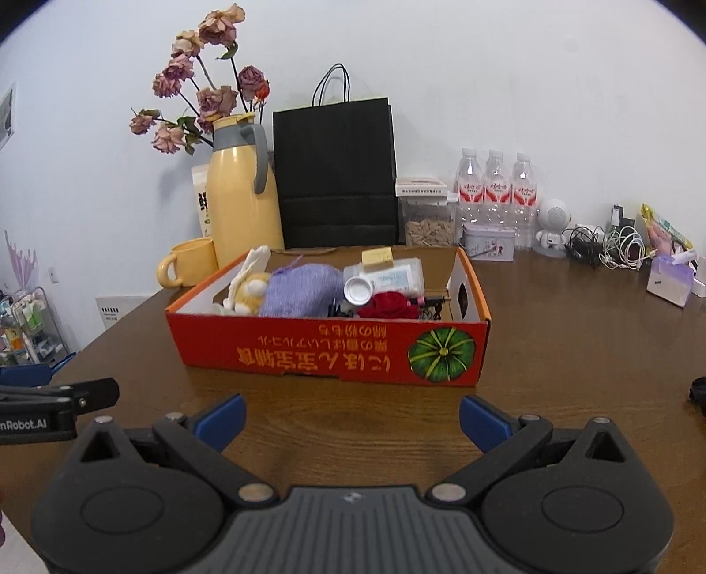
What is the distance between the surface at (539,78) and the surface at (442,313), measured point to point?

62 centimeters.

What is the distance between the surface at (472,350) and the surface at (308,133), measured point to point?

55 centimeters.

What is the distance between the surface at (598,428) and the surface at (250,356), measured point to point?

30 centimeters.

